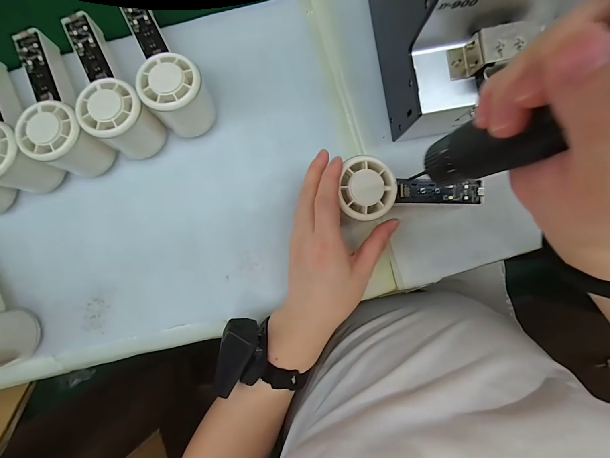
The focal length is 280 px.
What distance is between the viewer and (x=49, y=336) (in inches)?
12.25

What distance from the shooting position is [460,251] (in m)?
0.298

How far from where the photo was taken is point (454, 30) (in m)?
0.230

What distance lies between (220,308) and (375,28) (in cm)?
34.5

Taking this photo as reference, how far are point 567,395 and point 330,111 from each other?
0.312m

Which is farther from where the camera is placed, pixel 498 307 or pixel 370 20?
pixel 498 307

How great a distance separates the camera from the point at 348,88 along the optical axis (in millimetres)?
306

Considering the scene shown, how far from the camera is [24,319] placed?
0.306 m

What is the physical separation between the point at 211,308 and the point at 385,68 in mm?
319

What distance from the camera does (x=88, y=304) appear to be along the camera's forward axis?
31.1cm

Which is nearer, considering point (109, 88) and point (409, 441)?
point (409, 441)

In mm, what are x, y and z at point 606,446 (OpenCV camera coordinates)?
(171, 123, 161)

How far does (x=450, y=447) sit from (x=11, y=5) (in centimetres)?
128.7

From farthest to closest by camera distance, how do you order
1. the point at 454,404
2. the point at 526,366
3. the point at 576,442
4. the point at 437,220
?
the point at 437,220, the point at 526,366, the point at 454,404, the point at 576,442

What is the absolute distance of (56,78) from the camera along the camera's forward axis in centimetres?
28.8

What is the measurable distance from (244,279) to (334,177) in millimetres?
154

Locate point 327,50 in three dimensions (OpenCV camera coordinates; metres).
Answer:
(0.025, -0.195, 0.309)

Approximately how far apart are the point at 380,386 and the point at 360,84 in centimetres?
29.7

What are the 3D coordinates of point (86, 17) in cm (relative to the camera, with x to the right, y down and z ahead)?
(-22.3, -21.6, 29.0)

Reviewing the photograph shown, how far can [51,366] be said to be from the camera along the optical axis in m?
0.313

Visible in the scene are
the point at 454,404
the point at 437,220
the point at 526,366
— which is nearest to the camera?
the point at 454,404

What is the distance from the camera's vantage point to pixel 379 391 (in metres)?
0.238

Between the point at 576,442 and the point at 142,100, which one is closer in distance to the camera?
the point at 576,442
